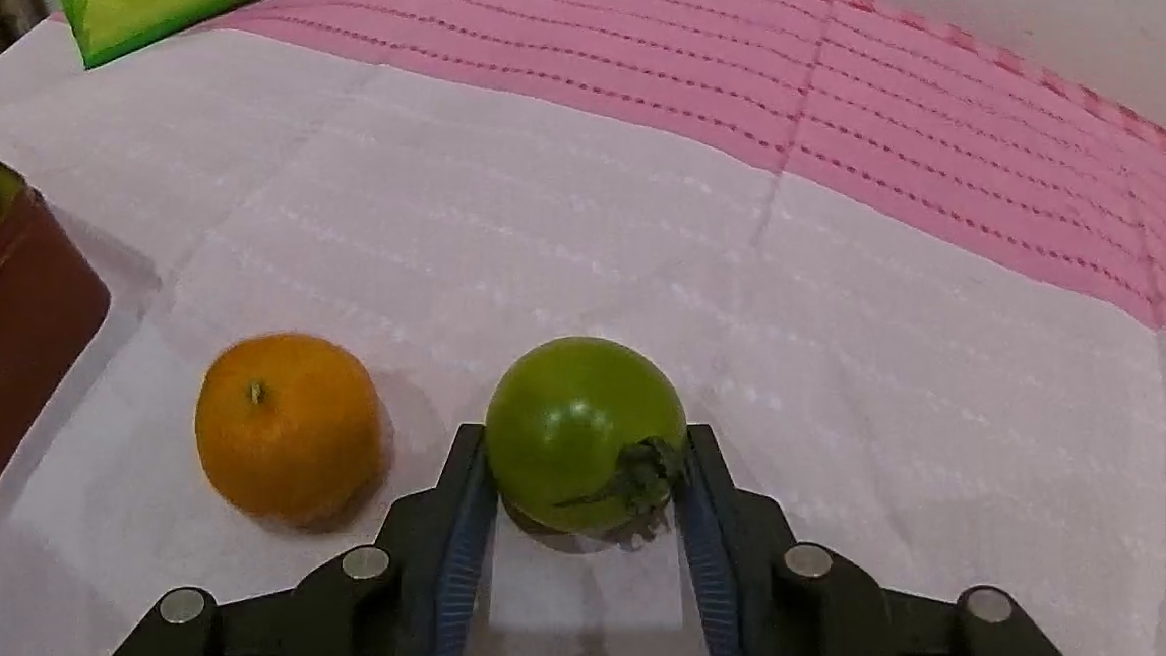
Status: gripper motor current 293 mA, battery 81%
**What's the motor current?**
293 mA

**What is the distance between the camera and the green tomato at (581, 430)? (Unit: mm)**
100 millimeters.

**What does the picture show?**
A gripper's two jaws are around a green tomato, with an orange citrus fruit to its left on a pale cloth with a pink striped border.

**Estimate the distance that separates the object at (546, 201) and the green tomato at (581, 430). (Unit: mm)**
91 millimeters

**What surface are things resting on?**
They are on a creased whitish cloth with a pink border.

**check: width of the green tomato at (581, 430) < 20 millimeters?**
no

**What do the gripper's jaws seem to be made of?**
They look like dark plastic with ridged, rubbery-looking pads on the inner sides.

